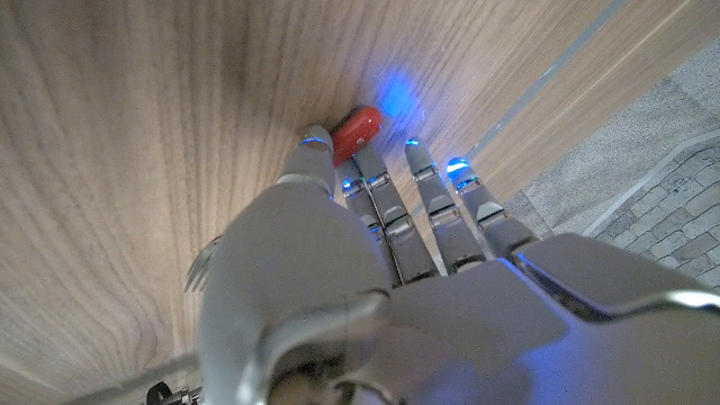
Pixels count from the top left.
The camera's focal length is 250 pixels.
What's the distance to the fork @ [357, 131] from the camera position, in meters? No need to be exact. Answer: 0.13 meters
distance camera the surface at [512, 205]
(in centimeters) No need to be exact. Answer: 49 centimeters
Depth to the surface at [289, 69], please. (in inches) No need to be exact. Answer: 4 inches
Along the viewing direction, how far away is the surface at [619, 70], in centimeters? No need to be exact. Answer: 25 centimeters
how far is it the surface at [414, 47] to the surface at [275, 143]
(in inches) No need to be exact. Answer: 3 inches
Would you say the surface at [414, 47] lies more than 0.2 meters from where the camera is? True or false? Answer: false
